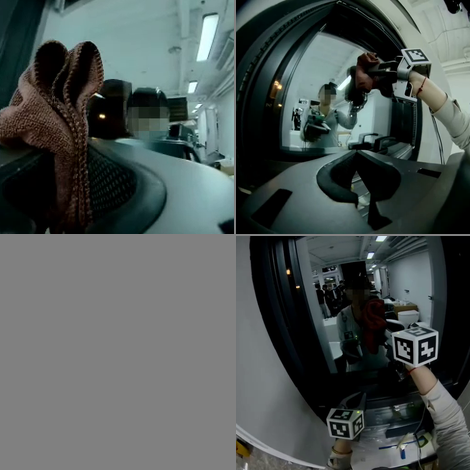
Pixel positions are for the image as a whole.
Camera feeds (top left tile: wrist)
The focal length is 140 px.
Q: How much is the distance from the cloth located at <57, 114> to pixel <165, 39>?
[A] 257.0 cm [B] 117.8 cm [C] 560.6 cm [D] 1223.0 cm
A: A
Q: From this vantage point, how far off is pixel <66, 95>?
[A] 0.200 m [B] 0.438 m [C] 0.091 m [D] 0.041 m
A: C
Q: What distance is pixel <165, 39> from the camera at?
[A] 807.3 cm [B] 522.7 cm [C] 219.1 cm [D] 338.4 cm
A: C
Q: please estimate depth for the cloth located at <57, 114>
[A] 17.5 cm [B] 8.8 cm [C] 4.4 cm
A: B
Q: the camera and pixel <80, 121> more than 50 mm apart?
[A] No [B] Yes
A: B
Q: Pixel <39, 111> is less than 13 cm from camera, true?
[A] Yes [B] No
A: A
